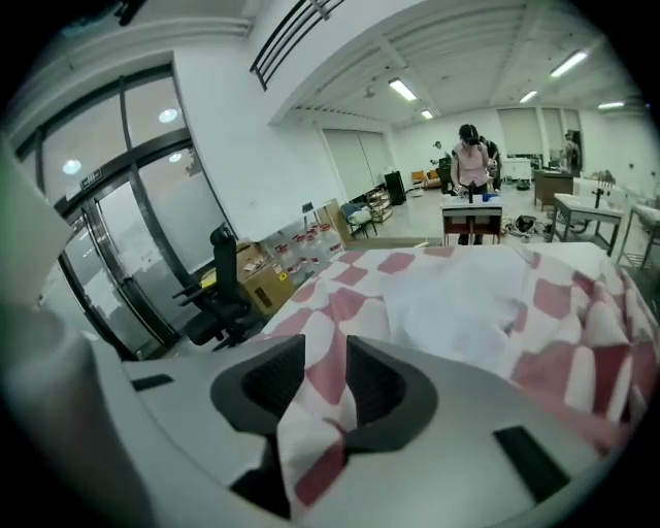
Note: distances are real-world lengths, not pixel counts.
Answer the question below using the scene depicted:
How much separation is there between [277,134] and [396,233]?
9.167 ft

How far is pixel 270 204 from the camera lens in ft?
7.28

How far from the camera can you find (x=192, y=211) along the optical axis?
168.0 centimetres

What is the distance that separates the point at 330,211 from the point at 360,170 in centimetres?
197.5

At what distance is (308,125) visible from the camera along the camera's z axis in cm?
250.8

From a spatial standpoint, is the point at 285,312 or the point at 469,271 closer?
the point at 469,271

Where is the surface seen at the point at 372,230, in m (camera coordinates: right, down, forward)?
(0.979, -0.658, 3.399)

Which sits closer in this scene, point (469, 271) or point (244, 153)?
point (469, 271)

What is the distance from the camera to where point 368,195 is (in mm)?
4102

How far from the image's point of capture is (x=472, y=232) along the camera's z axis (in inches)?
50.46

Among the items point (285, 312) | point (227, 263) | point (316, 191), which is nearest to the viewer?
point (285, 312)

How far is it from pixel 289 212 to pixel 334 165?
5.061 ft

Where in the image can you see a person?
[469,165]

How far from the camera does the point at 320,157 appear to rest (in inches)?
109.02

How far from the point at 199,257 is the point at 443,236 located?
3.06 meters

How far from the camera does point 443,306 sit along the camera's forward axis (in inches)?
7.84

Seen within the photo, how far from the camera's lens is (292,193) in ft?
8.00

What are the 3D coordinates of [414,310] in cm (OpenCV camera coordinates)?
(13.1, 7.9, 21.7)
